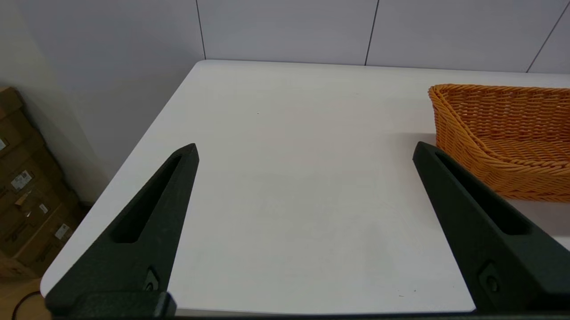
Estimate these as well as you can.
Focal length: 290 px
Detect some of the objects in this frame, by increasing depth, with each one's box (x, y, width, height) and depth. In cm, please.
- brown wicker basket: [429, 84, 141, 118], 47.6 cm
- brown cardboard box: [0, 130, 44, 50], 83.2 cm
- brown cardboard box: [0, 110, 33, 46], 83.5 cm
- brown cardboard box: [0, 182, 77, 75], 87.3 cm
- brown cardboard box: [0, 199, 77, 78], 92.9 cm
- brown cardboard box: [0, 148, 62, 64], 93.7 cm

